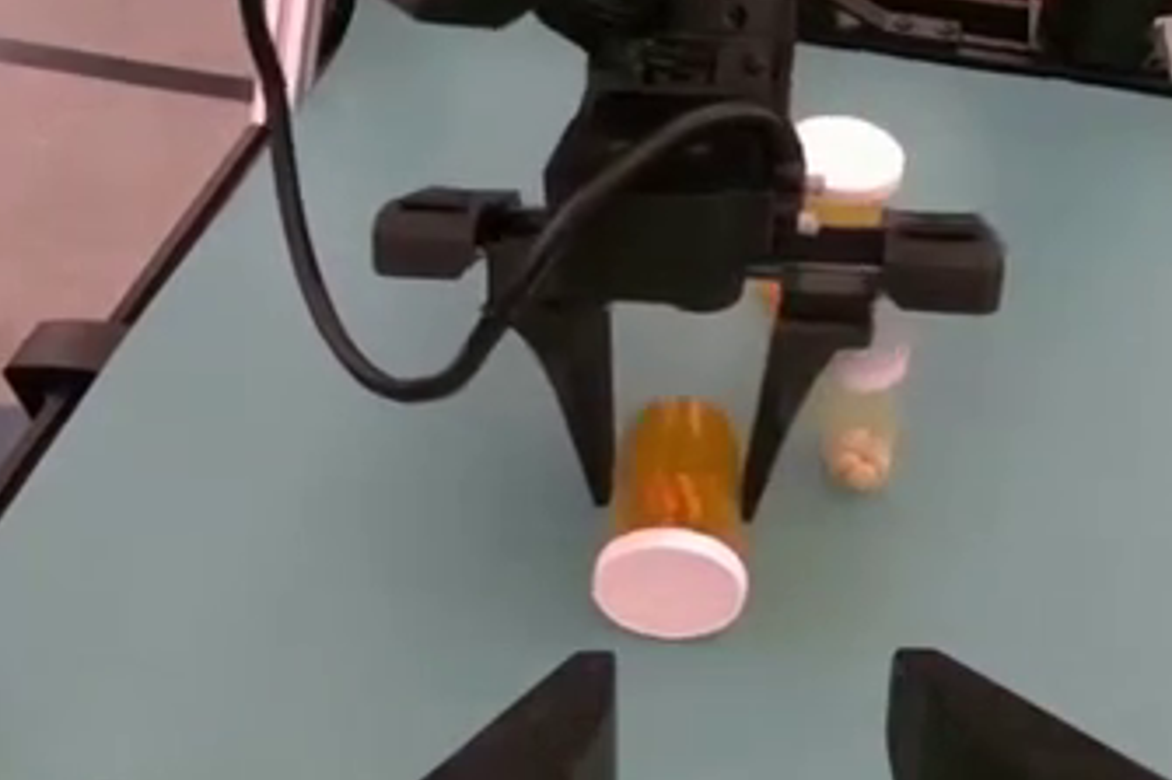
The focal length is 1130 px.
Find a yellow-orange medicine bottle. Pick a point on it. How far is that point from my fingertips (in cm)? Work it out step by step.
Where the fingertips would meet: at (752, 691), depth ≈ 10.9 cm
Yellow-orange medicine bottle: at (673, 561), depth ≈ 32.6 cm
Ahead = object depth - fingertip depth = 32.6 - 10.9 = 21.7 cm
Right of the fingertips ≈ -0.2 cm
Down from the fingertips ≈ 0.0 cm
Straight-line distance = √(ahead² + right² + down²) = √(21.7² + (-0.2)² + 0.0²) = 21.7 cm
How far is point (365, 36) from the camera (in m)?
0.547
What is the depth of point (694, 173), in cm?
26.5
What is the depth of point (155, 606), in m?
0.350
